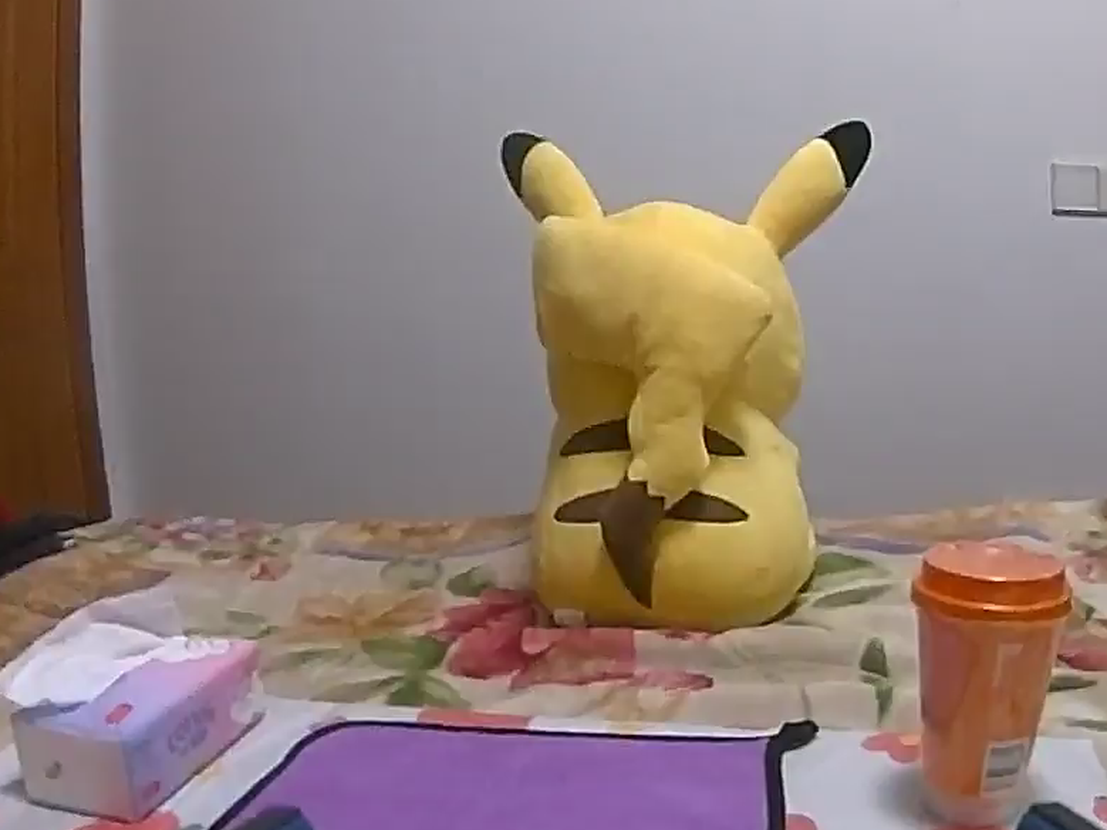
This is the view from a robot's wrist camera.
Which is it for the yellow plush toy to reach the tissue box at (115, 753): farther from the camera, or closer to it?
Answer: closer
Thinking about the yellow plush toy, would the orange cup need to go farther away from the camera or closer to the camera to end up in the same spot?
Answer: farther
Is the orange cup less wide than 1 inch? True or false?
Answer: false
For the yellow plush toy to reach the orange cup, which vertical direction in the image does it need to move?
Answer: down
Look at the yellow plush toy: is the orange cup to its left or its right in the photo?
Answer: right
hey, in this photo is the yellow plush toy on the left or right side of the tissue box at (115, 753)?
Answer: right
Does the tissue box at (115, 753) need to move down or up in the image so that it reaches the yellow plush toy?
Answer: up
